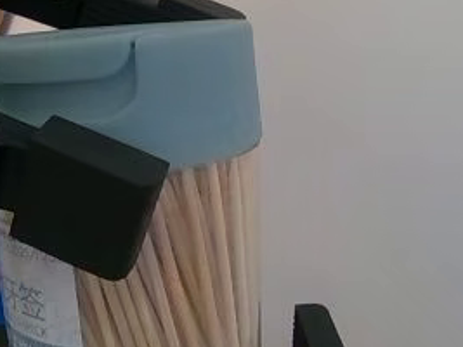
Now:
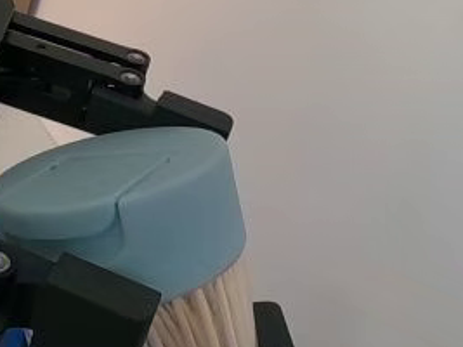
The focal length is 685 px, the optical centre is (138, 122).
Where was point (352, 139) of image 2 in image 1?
[344, 123]
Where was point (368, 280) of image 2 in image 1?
[353, 267]
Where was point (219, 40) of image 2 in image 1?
hidden
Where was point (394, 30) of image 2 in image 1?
[393, 13]
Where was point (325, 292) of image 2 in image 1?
[308, 278]
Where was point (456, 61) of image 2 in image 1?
[456, 47]
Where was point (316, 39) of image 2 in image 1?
[312, 19]
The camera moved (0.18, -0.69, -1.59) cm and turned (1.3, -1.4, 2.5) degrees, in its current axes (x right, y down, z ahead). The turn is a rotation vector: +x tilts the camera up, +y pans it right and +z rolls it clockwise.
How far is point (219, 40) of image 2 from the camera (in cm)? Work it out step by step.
Match in image 1: hidden, so can't triangulate
Depth ≈ 61.5 cm
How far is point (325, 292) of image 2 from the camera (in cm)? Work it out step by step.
Match in image 1: (308, 278)
Lens distortion: small
Without the rotation = (308, 278) rotated by (-1.3, 1.4, -2.5) degrees = (334, 287)
Parallax in x = 334 - 325 = 9 px, too small to triangulate
Depth ≈ 50.6 cm
